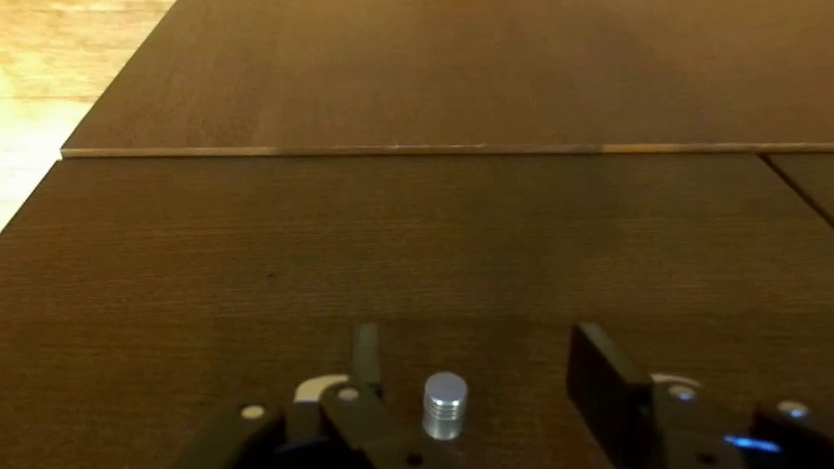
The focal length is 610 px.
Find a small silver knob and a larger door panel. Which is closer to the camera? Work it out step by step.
Small silver knob: pixel (445, 405), depth ≈ 16.3 cm
Larger door panel: pixel (493, 68), depth ≈ 38.3 cm
Depths: 16.3 < 38.3
Answer: small silver knob
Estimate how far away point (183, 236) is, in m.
0.249
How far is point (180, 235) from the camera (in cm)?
24.9
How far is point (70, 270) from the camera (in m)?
0.232
